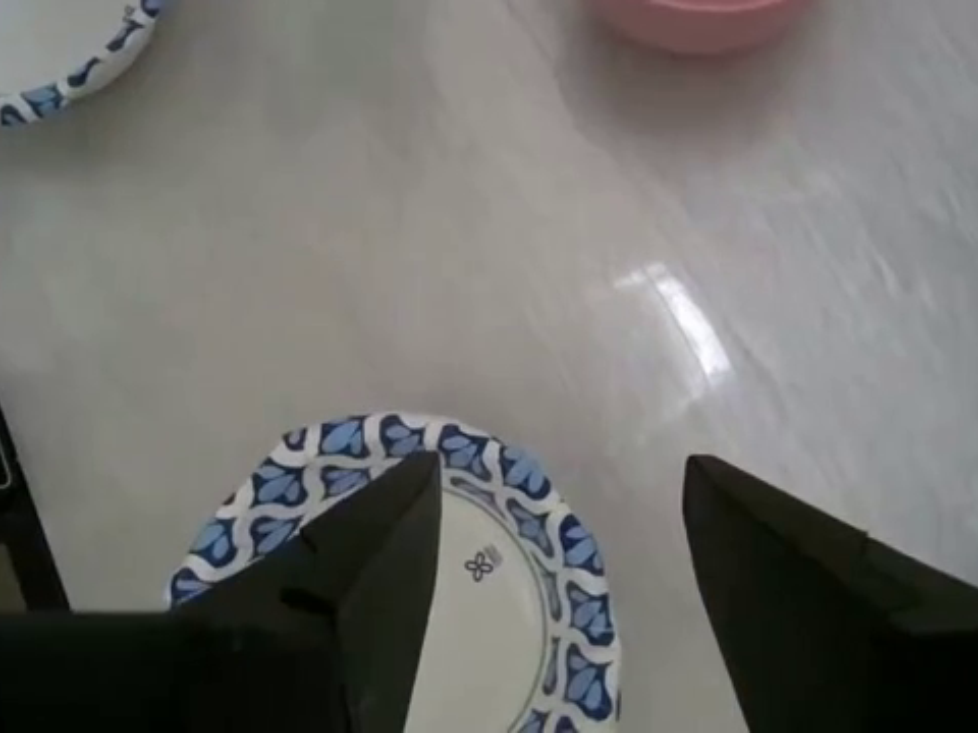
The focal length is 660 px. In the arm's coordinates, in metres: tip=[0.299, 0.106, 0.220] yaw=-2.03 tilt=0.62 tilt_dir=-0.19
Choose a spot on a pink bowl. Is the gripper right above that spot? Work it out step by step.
Pink bowl: at (720, 33)
Where the gripper would land: (603, 509)
Error right in the picture ≈ 0.064 m
Error up in the picture ≈ 0.212 m
Picture right, in the arm's axes = (cos(yaw), sin(yaw)) = (cos(-2.03), sin(-2.03)) = (-0.443, -0.896)
Picture up, in the arm's axes = (-sin(yaw), cos(yaw)) = (0.896, -0.443)
Move = error right × picture right + error up × picture up = 0.064 × (-0.443, -0.896) + 0.212 × (0.896, -0.443) = (0.162, -0.151) m
Target = tip + move = (0.299, 0.106) + (0.162, -0.151) = (0.461, -0.045) m
Distance to move = √(0.162² + (-0.151)²) = 0.221 m
Lined up (within 0.02 m)? 0.221 ≥ 0.02, so no
